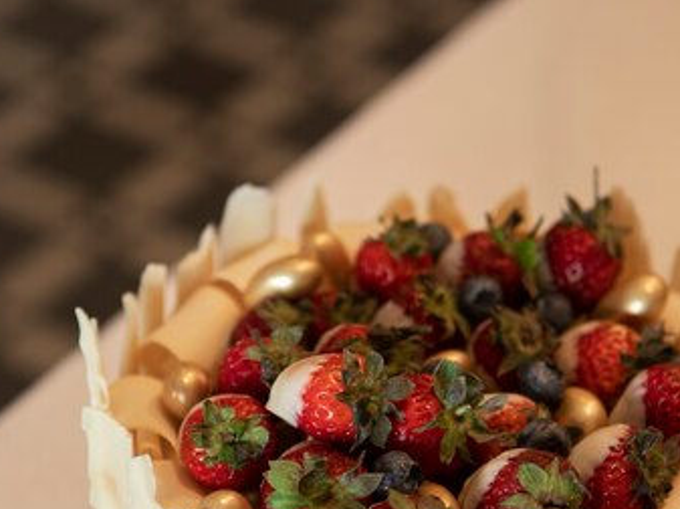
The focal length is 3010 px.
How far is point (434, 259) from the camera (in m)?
0.92
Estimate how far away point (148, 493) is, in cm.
82.6
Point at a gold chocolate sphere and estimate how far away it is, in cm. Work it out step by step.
Location: (283, 279)
Endpoints: (245, 293), (321, 265)
Apparent size = √((321 - 245)² + (293 - 265)²) = 81 px
Real size ≈ 2.4 cm
Distance = focal length × real size / apparent size = 3010 × 2.4 / 81 = 89.2 cm
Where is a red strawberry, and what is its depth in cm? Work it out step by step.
Location: (340, 396)
Endpoints: (271, 394), (404, 396)
Apparent size = √((404 - 271)² + (396 - 394)²) = 133 px
Real size ≈ 3.6 cm
Distance = focal length × real size / apparent size = 3010 × 3.6 / 133 = 81.5 cm
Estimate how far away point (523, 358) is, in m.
0.87
